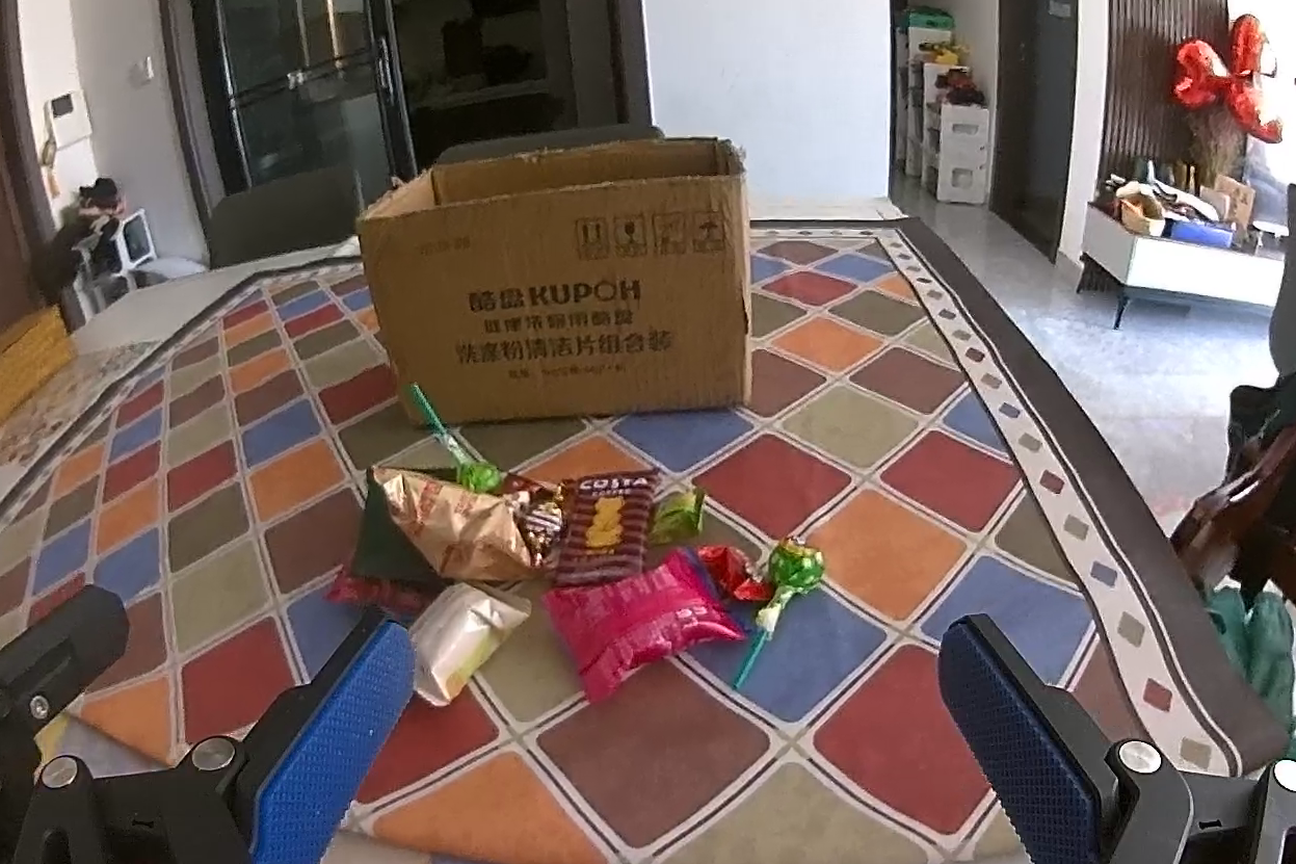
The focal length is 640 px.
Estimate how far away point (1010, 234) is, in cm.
291.3
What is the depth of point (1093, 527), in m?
0.291
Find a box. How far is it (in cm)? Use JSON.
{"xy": [577, 281], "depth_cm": 35.2}
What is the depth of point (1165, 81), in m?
1.715
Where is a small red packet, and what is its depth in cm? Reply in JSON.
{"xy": [617, 628], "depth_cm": 24.6}
